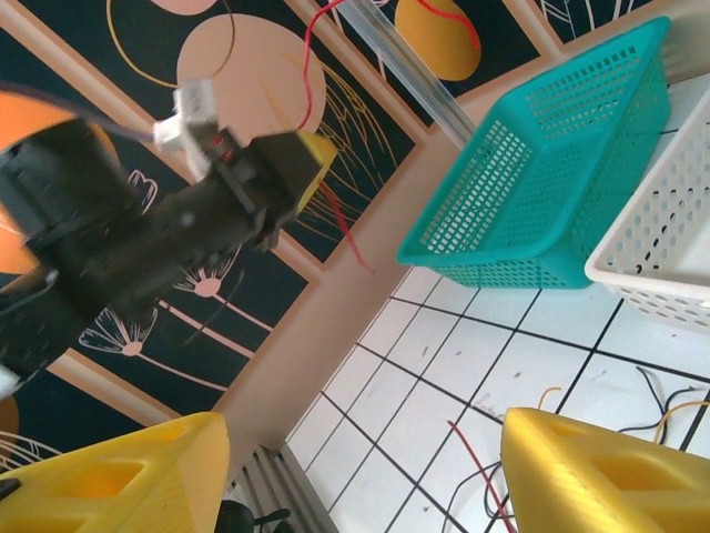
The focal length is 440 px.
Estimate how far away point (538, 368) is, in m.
0.44
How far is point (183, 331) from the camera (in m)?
0.72
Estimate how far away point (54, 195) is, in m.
0.26
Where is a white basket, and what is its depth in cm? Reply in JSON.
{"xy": [651, 258], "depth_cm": 38.4}
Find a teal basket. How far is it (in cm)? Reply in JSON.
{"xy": [553, 163], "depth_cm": 65.3}
